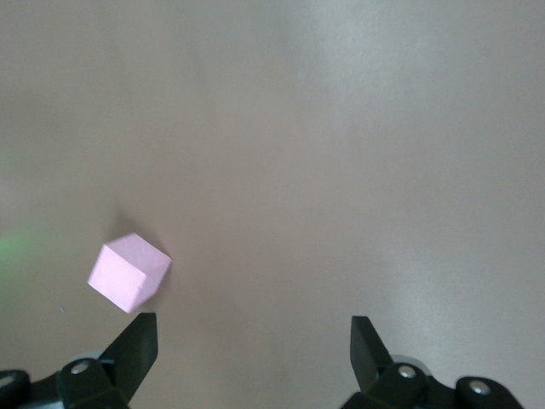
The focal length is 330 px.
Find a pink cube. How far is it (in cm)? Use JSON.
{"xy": [129, 270], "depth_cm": 38.5}
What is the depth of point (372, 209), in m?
0.370
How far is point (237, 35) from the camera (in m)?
0.371
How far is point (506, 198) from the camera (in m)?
0.339
